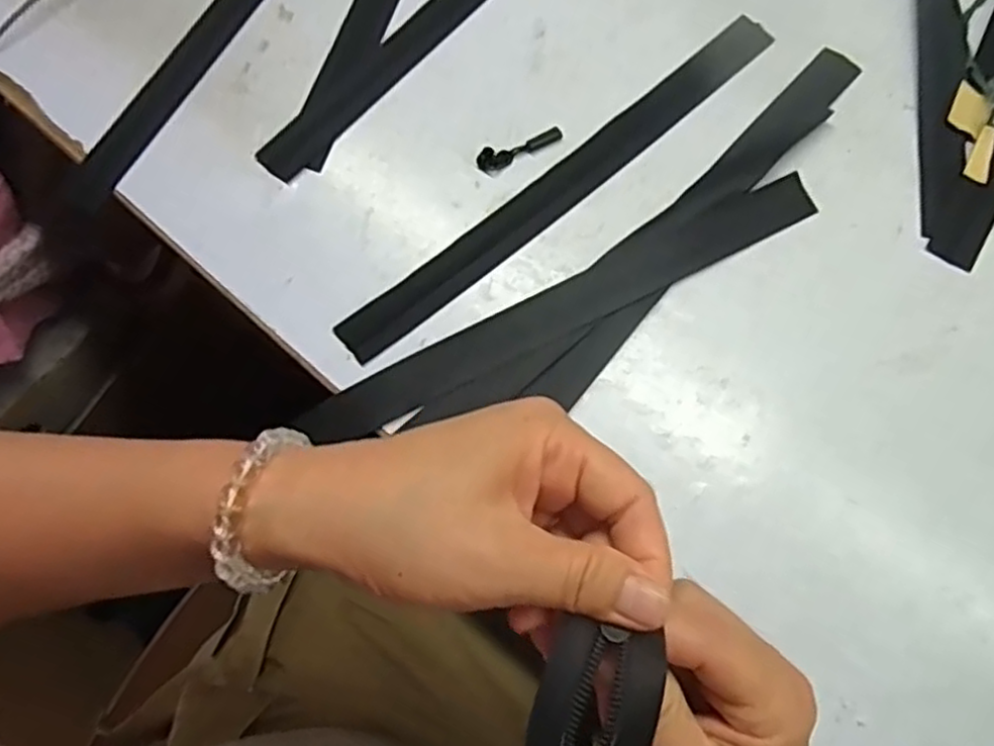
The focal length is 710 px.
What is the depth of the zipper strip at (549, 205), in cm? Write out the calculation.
Edge pixels: (348, 348), (764, 29)
Real span ≈ 34.1 cm
Span in the image = √((764 − 348)² + (348 − 29)²) = 524 px
Depth = focal length × real span ÷ span in the image = 710 × 34.1 ÷ 524 = 46.2 cm
